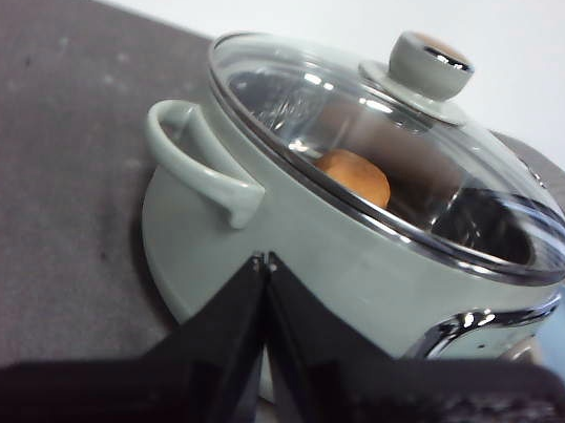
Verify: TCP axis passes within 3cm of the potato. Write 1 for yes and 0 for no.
0
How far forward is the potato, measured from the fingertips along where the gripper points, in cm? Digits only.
17.4
